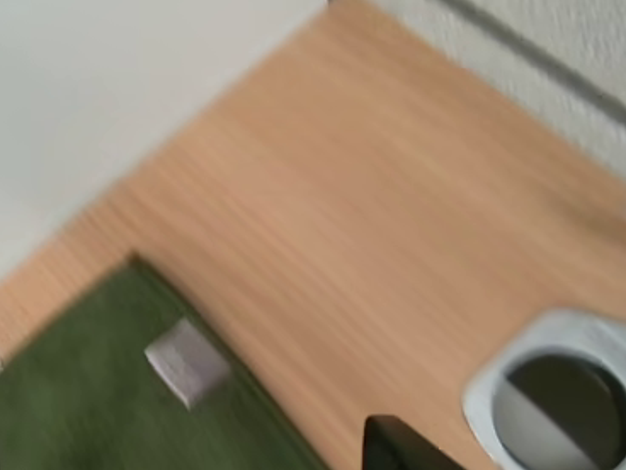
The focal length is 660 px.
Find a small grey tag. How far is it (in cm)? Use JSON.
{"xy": [182, 356], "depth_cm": 31.3}
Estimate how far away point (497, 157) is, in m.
0.327
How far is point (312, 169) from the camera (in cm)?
34.4
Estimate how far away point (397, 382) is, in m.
0.292
